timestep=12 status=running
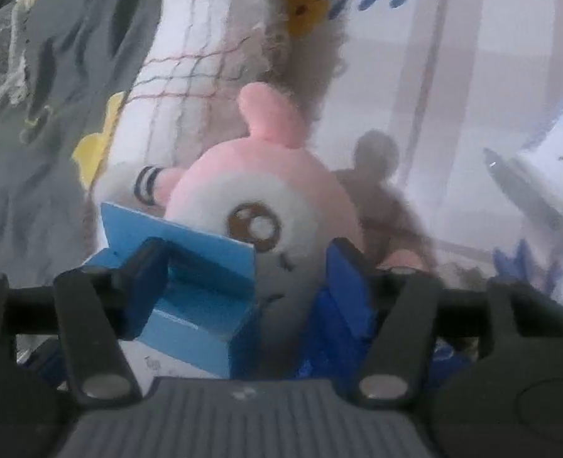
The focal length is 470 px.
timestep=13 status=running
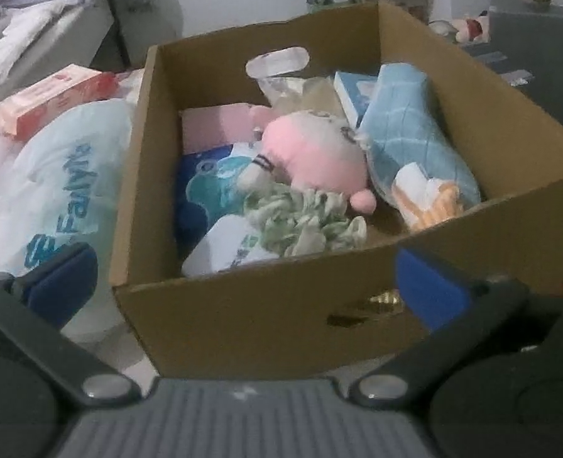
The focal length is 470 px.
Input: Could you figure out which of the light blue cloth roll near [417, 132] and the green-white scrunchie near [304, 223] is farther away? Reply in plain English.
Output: Out of the light blue cloth roll near [417, 132] and the green-white scrunchie near [304, 223], the one further from the camera is the light blue cloth roll.
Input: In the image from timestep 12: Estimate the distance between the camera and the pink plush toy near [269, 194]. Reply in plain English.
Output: The range from the camera to the pink plush toy near [269, 194] is 175 mm.
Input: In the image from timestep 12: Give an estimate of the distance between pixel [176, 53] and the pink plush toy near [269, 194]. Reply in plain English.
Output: The estimated distance from the pink plush toy near [269, 194] to pixel [176, 53] is 109 mm.
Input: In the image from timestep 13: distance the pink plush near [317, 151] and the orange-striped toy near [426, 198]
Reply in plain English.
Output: The distance from the pink plush near [317, 151] to the orange-striped toy near [426, 198] is 97 mm.
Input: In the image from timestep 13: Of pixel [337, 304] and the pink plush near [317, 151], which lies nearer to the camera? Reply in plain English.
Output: The nearer to the camera, of pixel [337, 304] and the pink plush near [317, 151], is pixel [337, 304].
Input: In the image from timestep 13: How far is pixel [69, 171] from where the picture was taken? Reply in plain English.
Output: In camera coordinates, pixel [69, 171] has a depth of 331 mm.
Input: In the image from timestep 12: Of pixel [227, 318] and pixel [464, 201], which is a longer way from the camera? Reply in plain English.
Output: Depth comparison of pixel [227, 318] and pixel [464, 201]: the farther is pixel [464, 201].
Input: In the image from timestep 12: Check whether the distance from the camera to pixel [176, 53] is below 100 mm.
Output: no
